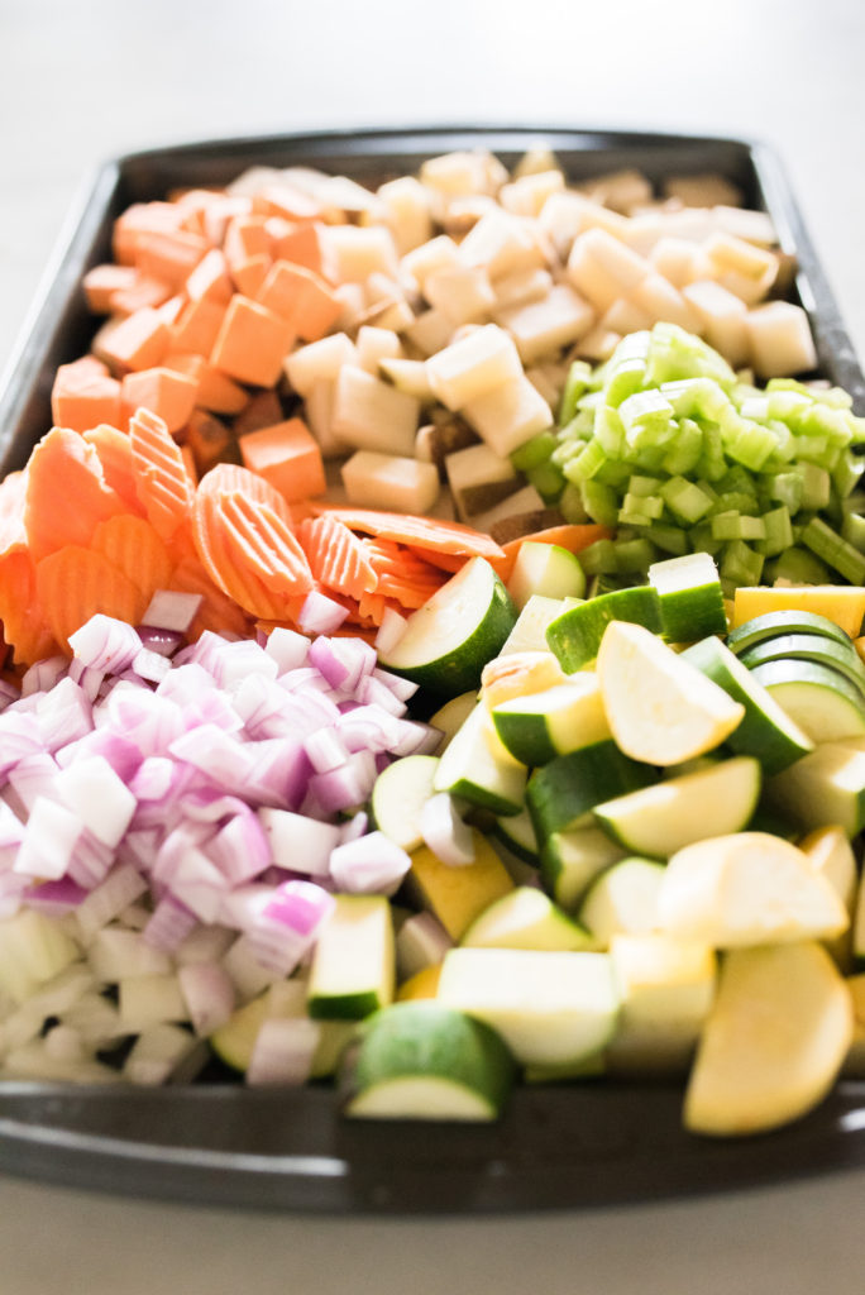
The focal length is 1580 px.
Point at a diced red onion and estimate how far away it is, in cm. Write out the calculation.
Pixel: (300, 841)
Edge pixels: (258, 816), (329, 859)
Apparent span = sqrt((329 - 258)**2 + (859 - 816)**2) = 83 px
True span ~ 2.1 cm
Distance from the camera = focal length * true span / apparent span = 1580 * 2.1 / 83 = 40.0 cm
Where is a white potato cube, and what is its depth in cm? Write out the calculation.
Pixel: (390, 482)
Edge pixels: (342, 473), (438, 491)
Apparent span = sqrt((438 - 342)**2 + (491 - 473)**2) = 98 px
True span ~ 3.2 cm
Distance from the camera = focal length * true span / apparent span = 1580 * 3.2 / 98 = 51.6 cm
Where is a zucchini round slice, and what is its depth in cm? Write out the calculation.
Pixel: (454, 632)
Edge pixels: (415, 682), (498, 579)
Apparent span = sqrt((498 - 415)**2 + (682 - 579)**2) = 132 px
True span ~ 3.8 cm
Distance from the camera = focal length * true span / apparent span = 1580 * 3.8 / 132 = 45.5 cm
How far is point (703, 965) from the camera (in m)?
0.36
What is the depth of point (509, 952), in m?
0.38
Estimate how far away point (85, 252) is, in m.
0.57
